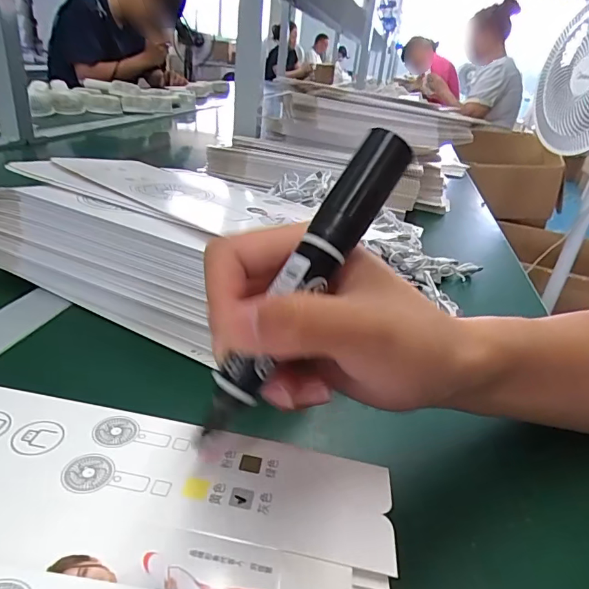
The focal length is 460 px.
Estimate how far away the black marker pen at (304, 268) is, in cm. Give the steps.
Edge pixels: (397, 134), (199, 443)
Physical size parallel to the image plane ≈ 12.9 cm
Size in pixels = sqrt((397 - 199)^2 + (443 - 134)^2) = 367 px
Depth = focal length * physical size / size in pixels = 460 * 12.9 / 367 = 16.2 cm
